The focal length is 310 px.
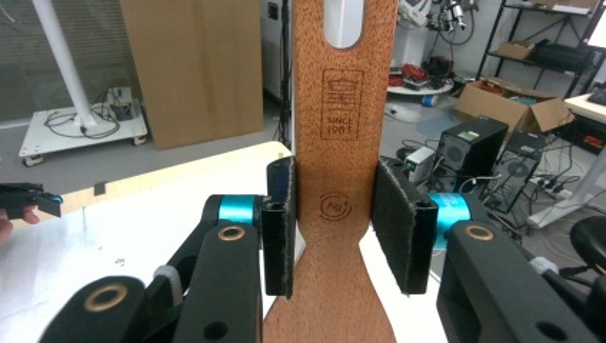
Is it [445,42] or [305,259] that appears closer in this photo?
[305,259]

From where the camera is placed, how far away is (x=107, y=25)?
2165mm

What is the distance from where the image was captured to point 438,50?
337.4 cm

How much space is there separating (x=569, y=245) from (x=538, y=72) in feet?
6.020

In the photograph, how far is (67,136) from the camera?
195.3cm

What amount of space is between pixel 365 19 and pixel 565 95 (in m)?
3.180

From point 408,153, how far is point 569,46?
179.4 centimetres

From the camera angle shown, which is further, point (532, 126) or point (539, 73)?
point (539, 73)

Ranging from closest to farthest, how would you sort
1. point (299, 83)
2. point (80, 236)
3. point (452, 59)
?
1. point (299, 83)
2. point (80, 236)
3. point (452, 59)

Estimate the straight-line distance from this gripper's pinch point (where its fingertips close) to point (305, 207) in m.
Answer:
0.015

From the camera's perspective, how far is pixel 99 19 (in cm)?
212.8

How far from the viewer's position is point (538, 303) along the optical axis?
49 millimetres

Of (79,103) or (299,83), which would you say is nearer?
(299,83)

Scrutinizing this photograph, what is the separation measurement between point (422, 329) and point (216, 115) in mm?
1920

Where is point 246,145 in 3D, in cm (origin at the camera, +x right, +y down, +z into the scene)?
(-38.5, -17.8, 213.5)

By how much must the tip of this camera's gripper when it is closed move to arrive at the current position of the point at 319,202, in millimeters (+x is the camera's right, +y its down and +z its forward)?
(-3, 3, -13)

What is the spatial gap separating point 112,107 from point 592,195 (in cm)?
293.1

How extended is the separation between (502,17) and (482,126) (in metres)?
1.847

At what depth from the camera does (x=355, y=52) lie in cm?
8.3

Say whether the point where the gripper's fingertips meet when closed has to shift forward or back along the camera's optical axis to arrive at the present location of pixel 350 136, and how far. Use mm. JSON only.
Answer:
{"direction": "back", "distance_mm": 21}

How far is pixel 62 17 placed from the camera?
6.667 ft

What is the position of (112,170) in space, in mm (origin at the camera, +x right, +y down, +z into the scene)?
(-1120, -1, 1817)

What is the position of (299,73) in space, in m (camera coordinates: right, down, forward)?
(-0.001, -0.027, 0.087)

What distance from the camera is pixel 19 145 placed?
79.03 inches

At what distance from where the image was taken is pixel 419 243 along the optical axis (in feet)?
0.241

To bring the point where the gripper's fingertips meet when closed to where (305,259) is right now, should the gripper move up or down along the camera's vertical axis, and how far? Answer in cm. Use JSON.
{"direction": "down", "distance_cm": 2.4}

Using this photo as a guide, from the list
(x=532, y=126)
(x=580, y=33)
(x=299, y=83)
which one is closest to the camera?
(x=299, y=83)
